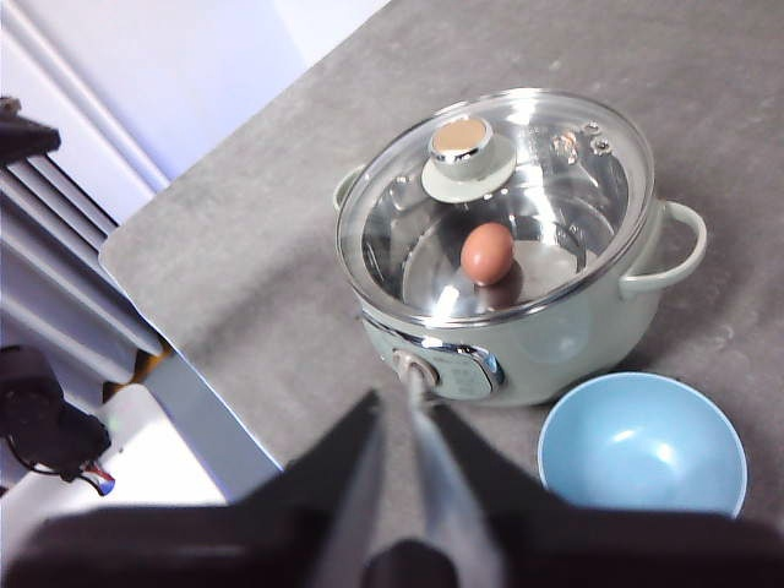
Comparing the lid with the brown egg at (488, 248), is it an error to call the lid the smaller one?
yes

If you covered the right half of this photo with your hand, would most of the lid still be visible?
no

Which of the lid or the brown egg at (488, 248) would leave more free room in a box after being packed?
the brown egg

